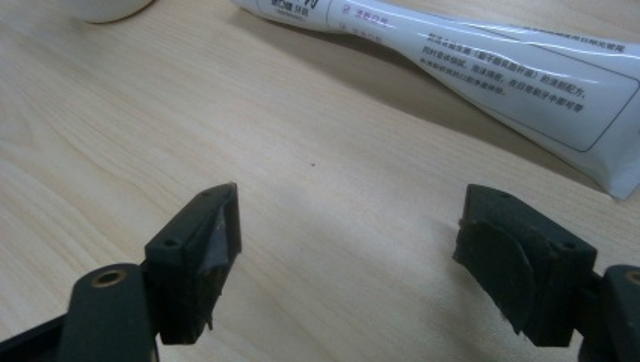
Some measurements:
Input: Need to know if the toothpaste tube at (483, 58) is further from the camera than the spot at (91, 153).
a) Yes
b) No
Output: b) No
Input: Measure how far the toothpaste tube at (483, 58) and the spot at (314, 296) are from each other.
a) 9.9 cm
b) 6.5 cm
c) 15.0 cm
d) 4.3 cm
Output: a) 9.9 cm
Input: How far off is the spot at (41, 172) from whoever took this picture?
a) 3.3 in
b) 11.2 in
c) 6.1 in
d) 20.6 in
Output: c) 6.1 in
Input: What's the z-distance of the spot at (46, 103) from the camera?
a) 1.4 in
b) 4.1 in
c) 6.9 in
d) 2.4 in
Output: c) 6.9 in
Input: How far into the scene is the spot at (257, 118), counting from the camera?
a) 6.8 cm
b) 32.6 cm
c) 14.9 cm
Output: c) 14.9 cm
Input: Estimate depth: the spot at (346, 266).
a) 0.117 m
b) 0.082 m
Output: a) 0.117 m
